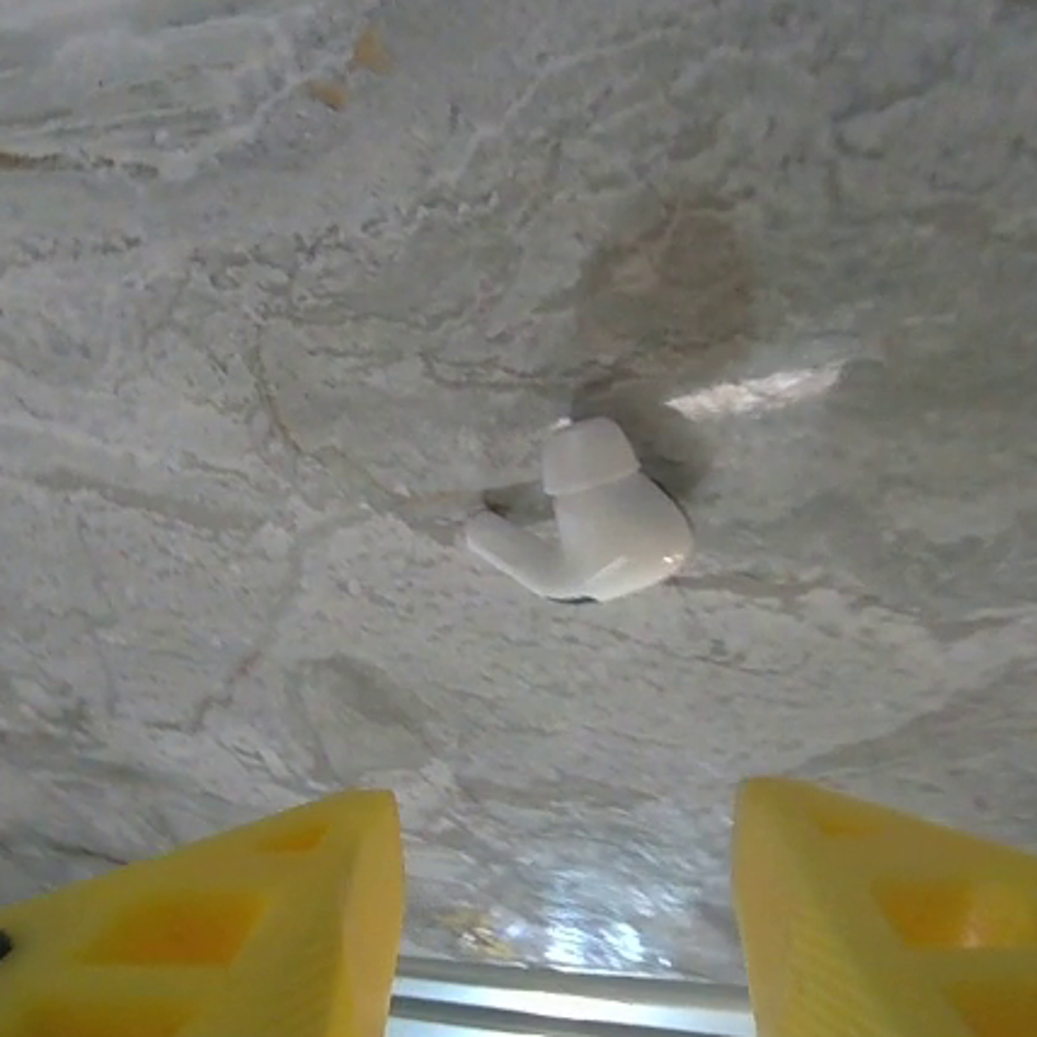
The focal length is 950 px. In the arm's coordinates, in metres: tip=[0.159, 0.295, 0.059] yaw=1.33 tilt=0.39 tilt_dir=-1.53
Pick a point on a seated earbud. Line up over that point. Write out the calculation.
Seated earbud: pixel (628, 539)
Going straight down, the gripper lands at: (688, 568)
Gap right in the picture: about -0.005 m
Gap up in the picture: about 0.012 m
Picture right, in the arm's axes = (cos(yaw), sin(yaw)) = (cos(1.33), sin(1.33)) = (0.238, 0.971)
Picture up, in the arm's axes = (-sin(yaw), cos(yaw)) = (-0.971, 0.238)
Move = gap right * picture right + gap up * picture up = -0.005 * (0.238, 0.971) + 0.012 * (-0.971, 0.238) = (-0.013, -0.002) m
New position = tip + move = (0.159, 0.295) + (-0.013, -0.002) = (0.146, 0.293) m
Length of the move = sqrt((-0.013)^2 + (-0.002)^2) = 0.013 m
Already lined up (within 0.02 m)? 0.013 < 0.02, so yes
